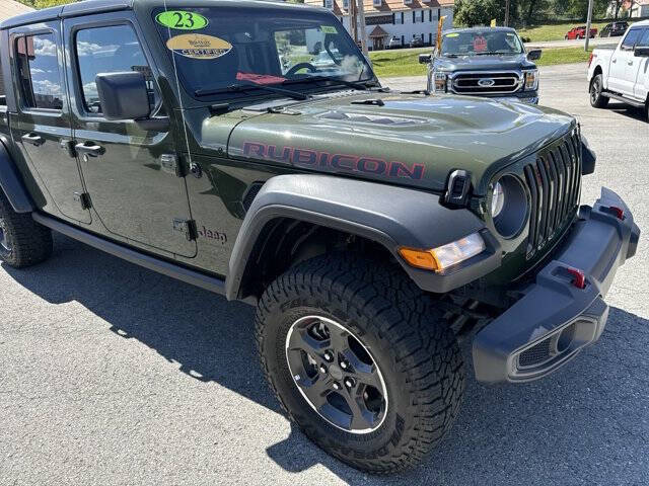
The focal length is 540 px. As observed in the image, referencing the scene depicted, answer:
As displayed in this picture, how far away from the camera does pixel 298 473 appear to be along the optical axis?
2346 mm

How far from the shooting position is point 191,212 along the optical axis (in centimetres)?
282

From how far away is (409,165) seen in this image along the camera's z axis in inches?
80.4

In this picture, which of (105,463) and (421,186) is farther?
(105,463)

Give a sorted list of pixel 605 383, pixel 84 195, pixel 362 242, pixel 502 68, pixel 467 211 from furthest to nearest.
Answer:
pixel 502 68, pixel 84 195, pixel 605 383, pixel 362 242, pixel 467 211

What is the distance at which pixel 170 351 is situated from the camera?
10.9ft

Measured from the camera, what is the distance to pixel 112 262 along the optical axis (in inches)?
186

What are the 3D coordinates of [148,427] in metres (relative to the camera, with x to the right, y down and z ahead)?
(-0.88, 0.92, 2.67)

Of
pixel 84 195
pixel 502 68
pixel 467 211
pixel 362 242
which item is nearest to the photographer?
pixel 467 211

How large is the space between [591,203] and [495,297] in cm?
366

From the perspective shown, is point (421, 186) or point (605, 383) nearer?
point (421, 186)

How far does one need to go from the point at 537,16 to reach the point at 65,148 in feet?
263

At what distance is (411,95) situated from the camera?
3303 mm

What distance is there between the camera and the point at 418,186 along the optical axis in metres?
2.02

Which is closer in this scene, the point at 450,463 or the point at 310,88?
the point at 450,463

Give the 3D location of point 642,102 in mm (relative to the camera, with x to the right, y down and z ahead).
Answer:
(5510, -2434, 9305)

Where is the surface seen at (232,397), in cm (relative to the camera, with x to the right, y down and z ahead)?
(-49, 83, 287)

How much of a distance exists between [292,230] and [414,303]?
2.26 ft

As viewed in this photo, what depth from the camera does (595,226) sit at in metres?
2.68

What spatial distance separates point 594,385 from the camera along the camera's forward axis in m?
2.78

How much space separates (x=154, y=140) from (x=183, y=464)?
1611mm

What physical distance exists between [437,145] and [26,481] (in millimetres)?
2289

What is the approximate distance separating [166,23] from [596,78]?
35.4 ft
